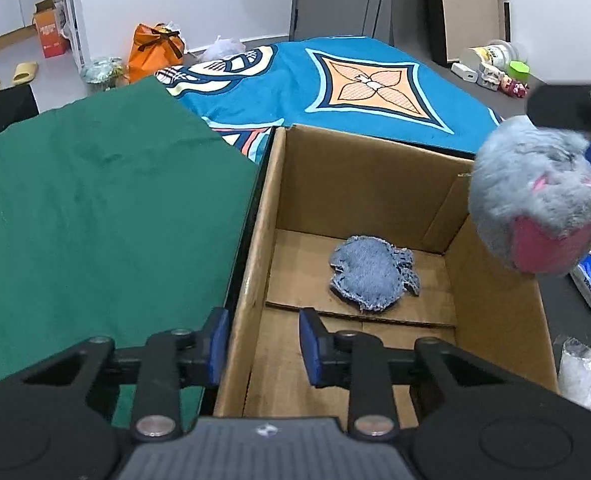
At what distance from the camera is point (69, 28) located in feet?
4.04

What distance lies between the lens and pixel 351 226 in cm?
27.6

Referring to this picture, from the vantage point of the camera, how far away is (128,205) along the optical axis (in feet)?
1.01

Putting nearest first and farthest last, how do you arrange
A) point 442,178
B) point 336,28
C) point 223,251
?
point 442,178 < point 223,251 < point 336,28

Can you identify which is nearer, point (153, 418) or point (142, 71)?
point (153, 418)

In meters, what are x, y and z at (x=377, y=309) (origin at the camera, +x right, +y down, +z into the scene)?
(0.053, 0.045, 0.238)

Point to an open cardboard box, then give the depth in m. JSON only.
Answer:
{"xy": [501, 309], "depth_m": 0.196}

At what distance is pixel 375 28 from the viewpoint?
3.777 feet

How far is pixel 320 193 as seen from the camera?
25.5 cm

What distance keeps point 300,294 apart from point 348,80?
357 millimetres

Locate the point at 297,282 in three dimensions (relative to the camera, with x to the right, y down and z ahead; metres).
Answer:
(0.001, 0.029, 0.255)

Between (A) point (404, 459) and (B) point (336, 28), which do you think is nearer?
(A) point (404, 459)

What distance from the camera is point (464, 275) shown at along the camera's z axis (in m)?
0.25

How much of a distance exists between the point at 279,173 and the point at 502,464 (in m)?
0.20

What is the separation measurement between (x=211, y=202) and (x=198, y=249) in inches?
2.06

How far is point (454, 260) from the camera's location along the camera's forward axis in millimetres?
268

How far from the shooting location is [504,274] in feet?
0.65

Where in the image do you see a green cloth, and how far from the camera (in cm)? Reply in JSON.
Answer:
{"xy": [45, 218], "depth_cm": 28.8}

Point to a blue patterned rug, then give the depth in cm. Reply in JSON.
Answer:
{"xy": [346, 88], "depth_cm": 46.7}

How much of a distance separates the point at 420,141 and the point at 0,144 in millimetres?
512
